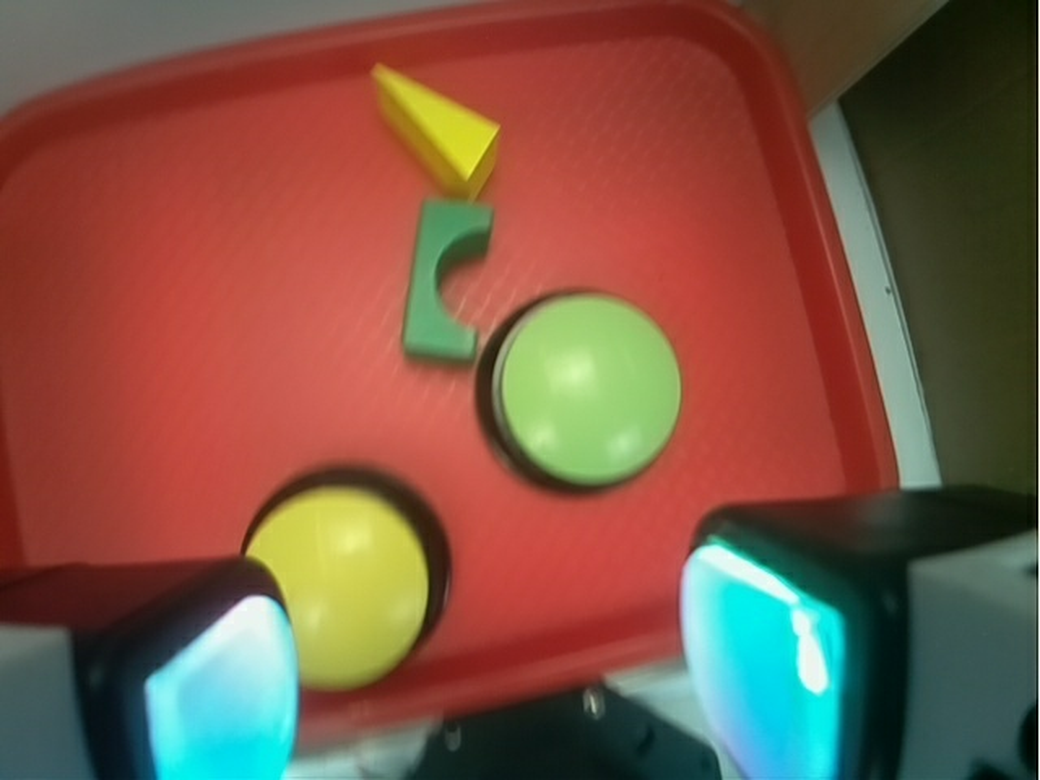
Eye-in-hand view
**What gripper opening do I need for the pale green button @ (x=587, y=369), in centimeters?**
7.4 centimeters

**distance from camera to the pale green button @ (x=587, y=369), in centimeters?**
20.7 centimeters

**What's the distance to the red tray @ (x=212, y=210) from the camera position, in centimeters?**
23.8 centimeters

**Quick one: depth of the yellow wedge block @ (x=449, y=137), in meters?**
0.211 meters

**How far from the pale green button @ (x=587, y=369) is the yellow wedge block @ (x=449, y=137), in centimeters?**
10.7 centimeters

